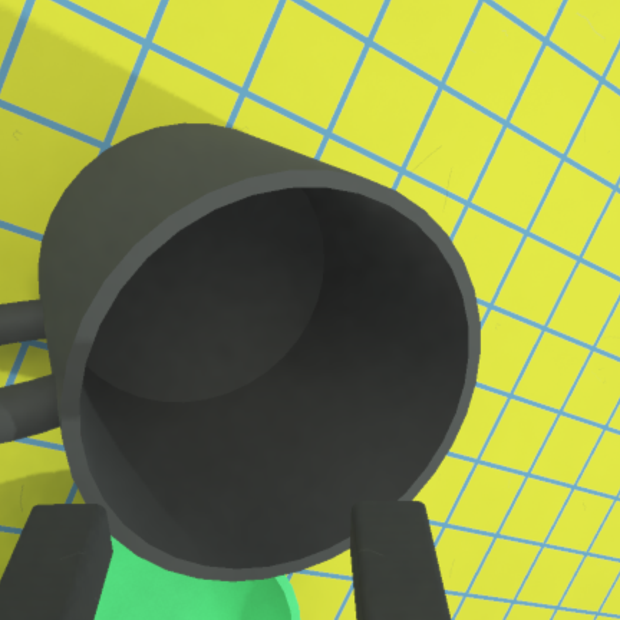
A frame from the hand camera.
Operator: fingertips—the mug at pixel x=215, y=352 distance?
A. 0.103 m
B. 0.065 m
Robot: A.
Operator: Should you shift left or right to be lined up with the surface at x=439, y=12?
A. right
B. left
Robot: A.
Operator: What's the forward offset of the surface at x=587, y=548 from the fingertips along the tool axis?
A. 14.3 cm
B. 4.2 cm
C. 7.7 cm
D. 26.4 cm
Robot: A.
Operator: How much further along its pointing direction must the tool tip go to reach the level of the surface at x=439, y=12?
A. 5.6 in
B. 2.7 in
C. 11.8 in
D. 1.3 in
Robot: A.
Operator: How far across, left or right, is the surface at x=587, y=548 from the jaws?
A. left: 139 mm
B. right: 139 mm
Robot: B.
